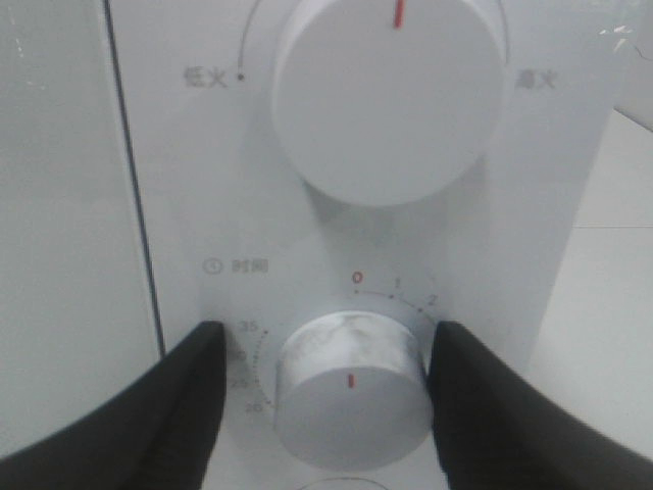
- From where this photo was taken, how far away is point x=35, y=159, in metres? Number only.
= 0.095
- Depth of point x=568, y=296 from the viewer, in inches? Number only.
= 13.2
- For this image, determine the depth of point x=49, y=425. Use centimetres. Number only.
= 13.1
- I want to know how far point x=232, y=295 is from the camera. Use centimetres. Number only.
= 11.4
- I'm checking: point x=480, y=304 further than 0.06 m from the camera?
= yes
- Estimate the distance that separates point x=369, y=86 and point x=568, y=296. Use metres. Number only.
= 0.305
